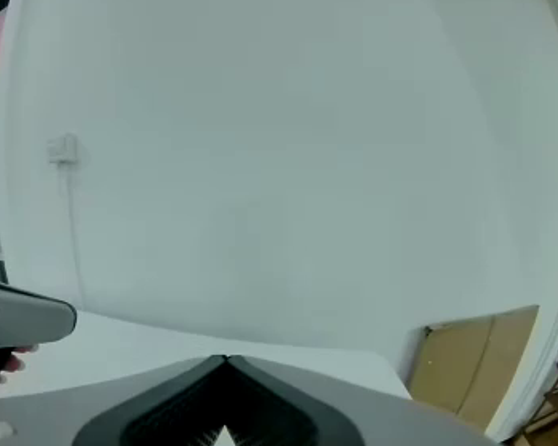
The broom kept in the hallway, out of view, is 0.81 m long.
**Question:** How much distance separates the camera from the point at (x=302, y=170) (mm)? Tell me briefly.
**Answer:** Maybe 576 mm.

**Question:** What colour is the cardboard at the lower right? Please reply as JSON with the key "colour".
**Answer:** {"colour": "brown"}

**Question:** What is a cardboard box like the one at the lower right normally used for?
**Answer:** Packing, storing or shipping things

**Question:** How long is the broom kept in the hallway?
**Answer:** 0.81 m

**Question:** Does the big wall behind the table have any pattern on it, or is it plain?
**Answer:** The wall is plain, with no pattern on it.

